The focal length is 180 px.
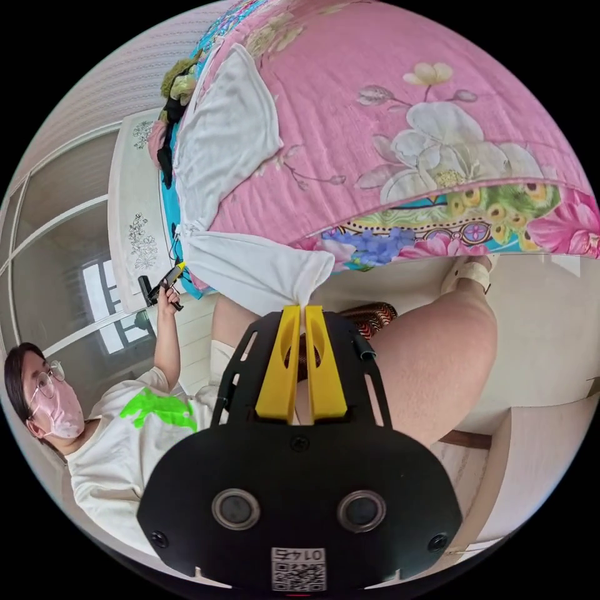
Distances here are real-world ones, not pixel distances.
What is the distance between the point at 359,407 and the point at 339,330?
43 millimetres

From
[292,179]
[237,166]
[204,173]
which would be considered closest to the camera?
[292,179]

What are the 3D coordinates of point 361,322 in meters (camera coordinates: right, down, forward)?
(0.221, 0.057, 0.590)

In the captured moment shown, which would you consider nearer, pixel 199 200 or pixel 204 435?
pixel 204 435

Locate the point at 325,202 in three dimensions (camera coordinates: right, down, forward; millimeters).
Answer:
(27, -104, 158)

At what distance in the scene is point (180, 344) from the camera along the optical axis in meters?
1.171

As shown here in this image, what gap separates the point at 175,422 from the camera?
273mm

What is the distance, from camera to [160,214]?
895 mm

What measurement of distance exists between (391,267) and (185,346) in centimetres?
145.7

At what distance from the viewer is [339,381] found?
0.224 feet

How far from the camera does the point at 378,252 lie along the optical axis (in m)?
0.196

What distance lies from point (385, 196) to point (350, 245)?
0.265ft

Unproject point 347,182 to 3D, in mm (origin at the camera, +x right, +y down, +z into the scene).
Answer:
(44, -110, 131)

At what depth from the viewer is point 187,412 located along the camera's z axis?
11.93 inches

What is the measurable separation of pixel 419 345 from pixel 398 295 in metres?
0.604

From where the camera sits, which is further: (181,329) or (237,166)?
(181,329)

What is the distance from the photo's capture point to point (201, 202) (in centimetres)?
35.4

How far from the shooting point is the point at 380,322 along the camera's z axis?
61.2cm

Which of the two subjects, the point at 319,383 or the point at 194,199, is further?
the point at 194,199

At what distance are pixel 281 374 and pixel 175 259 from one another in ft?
3.991

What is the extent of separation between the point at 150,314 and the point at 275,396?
142.1 centimetres

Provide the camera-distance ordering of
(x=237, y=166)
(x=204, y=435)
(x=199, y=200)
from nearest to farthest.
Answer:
(x=204, y=435), (x=237, y=166), (x=199, y=200)

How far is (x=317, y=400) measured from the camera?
0.062 meters
